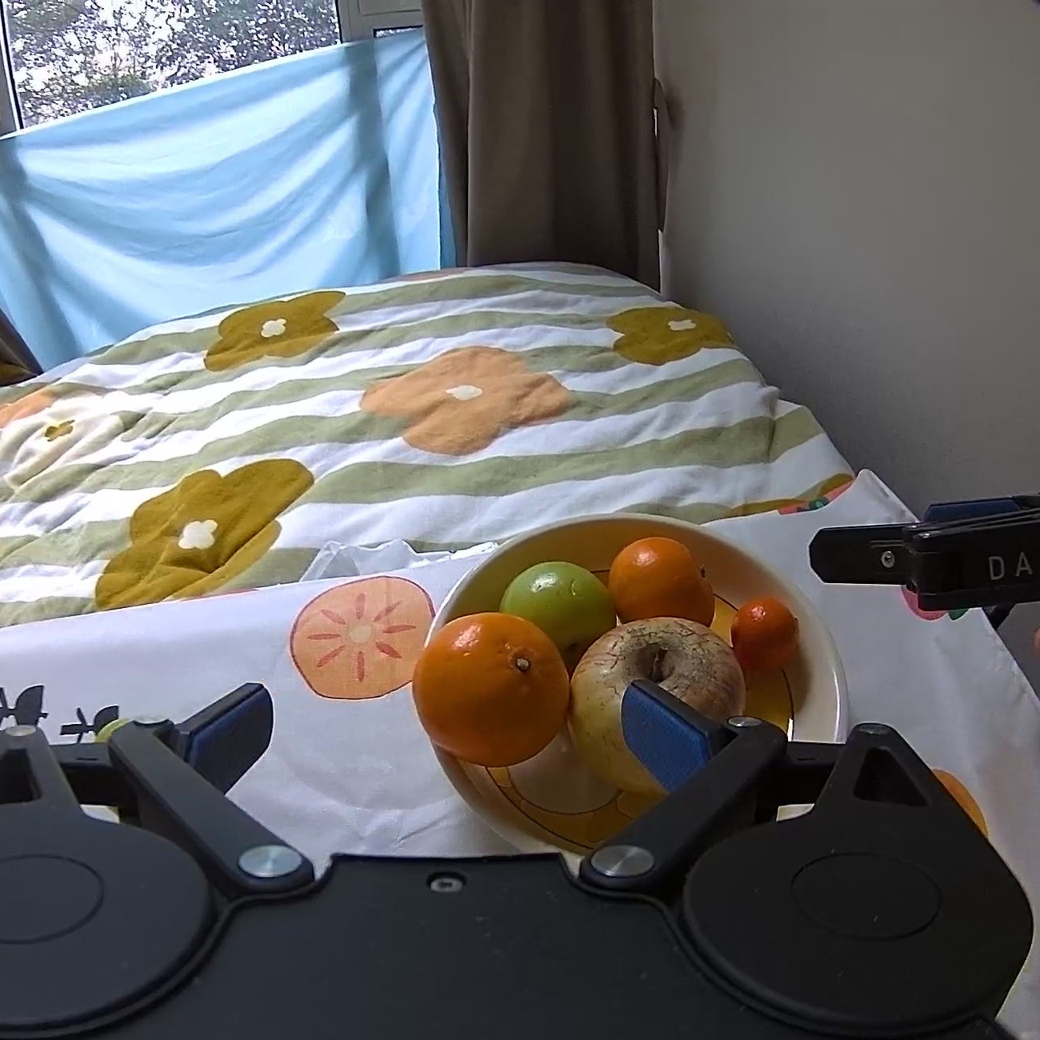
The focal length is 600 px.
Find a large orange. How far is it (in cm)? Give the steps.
Position in the image: (490, 680)
Edges: (417, 712), (565, 667)
Span in pixels = sqrt((565 - 417)^2 + (712 - 667)^2) = 155 px
Physical span ≈ 5.9 cm
Distance from the camera = focal length * physical span / span in pixels = 600 * 5.9 / 155 = 22.8 cm
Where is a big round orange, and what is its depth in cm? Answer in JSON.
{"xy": [654, 575], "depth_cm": 26.1}
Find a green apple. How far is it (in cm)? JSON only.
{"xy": [561, 598], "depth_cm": 26.0}
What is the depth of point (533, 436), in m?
0.757
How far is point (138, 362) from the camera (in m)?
1.048
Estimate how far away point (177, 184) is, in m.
1.153
